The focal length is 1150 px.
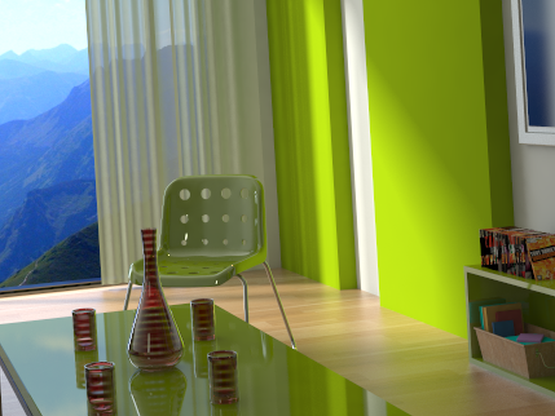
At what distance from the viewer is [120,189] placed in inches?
260

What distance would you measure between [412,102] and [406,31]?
0.33m

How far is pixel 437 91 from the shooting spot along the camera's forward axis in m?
5.03

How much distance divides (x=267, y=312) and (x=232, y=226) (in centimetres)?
103

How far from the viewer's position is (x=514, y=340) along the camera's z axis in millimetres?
4405

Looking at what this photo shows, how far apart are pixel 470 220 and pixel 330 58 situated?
1.60 meters

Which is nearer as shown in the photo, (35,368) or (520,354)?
(35,368)

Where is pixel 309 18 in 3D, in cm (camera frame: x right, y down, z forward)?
(18, -105, 631)

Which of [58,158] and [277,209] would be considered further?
[58,158]

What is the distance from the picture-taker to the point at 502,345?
441 cm

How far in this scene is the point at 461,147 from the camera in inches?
193

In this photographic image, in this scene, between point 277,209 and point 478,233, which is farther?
point 277,209

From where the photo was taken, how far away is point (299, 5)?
6.43m

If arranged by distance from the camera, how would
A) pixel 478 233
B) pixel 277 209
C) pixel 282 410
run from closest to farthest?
1. pixel 282 410
2. pixel 478 233
3. pixel 277 209

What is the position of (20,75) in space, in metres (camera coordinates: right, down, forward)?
(-2.84, -1.46, 12.44)

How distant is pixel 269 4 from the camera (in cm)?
688

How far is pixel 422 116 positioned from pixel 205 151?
1.87 meters

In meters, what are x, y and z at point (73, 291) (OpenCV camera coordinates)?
(-1.18, 0.48, 6.62)

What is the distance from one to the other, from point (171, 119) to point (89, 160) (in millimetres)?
6157

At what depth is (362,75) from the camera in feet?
19.6

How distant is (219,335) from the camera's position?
12.2ft

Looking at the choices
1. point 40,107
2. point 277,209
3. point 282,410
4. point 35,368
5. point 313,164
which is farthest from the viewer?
point 40,107

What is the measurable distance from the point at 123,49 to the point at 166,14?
323mm
